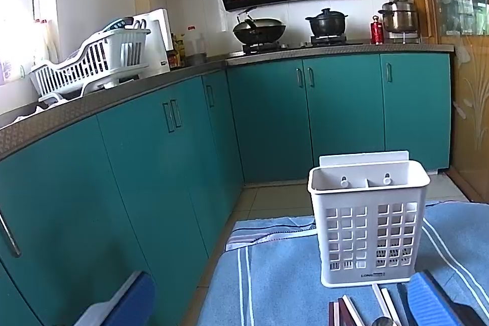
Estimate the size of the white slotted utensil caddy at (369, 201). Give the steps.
True span ≈ 19.4 cm
Endpoints: (366, 152), (375, 293)
Span in the image = √((375 - 366)² + (293 - 152)²) = 141 px
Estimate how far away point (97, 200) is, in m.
0.599
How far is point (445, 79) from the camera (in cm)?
149.6
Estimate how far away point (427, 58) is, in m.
1.460
